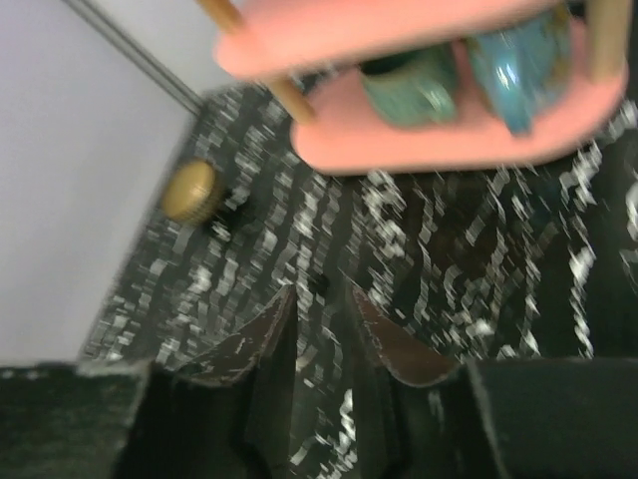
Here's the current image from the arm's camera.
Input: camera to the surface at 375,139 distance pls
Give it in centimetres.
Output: 49.3 cm from the camera.
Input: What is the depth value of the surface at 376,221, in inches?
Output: Estimated at 18.7 in.
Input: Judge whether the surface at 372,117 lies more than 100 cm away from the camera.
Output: No.
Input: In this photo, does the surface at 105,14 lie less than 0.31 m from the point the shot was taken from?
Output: No.
